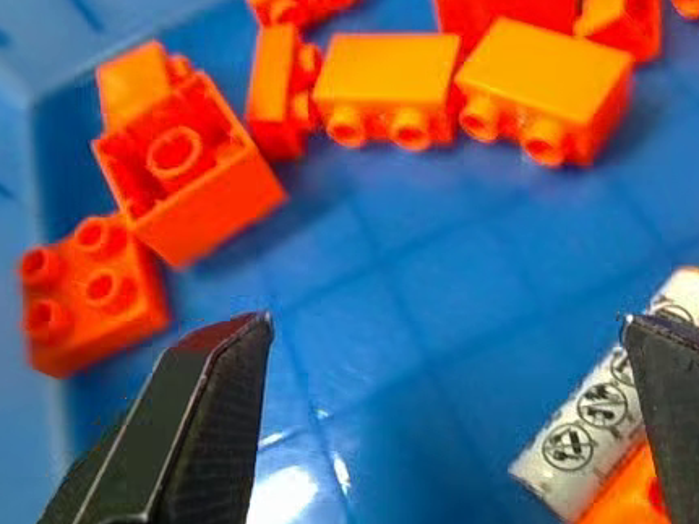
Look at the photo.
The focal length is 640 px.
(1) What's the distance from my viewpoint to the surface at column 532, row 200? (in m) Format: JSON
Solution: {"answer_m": 0.138}
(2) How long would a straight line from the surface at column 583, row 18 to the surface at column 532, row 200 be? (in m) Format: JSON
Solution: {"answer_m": 0.043}
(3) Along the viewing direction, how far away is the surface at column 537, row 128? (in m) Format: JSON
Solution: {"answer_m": 0.132}
